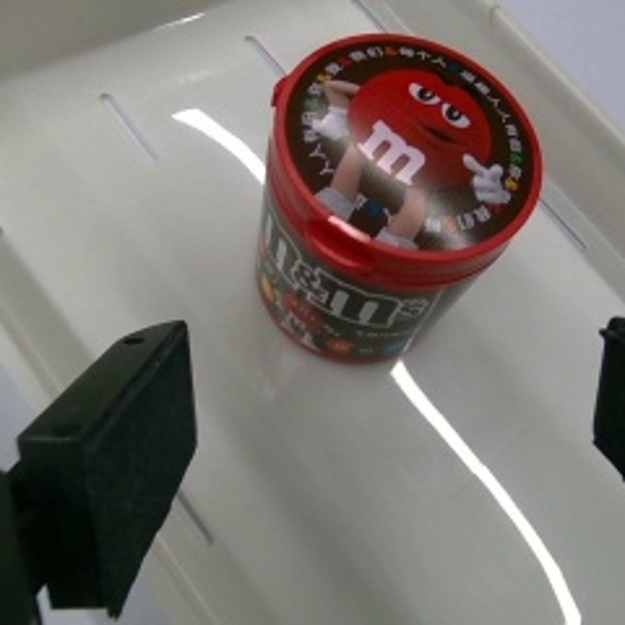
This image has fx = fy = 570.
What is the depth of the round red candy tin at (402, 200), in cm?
13.0
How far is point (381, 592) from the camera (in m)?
0.166
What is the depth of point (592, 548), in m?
0.185
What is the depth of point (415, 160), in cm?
12.4
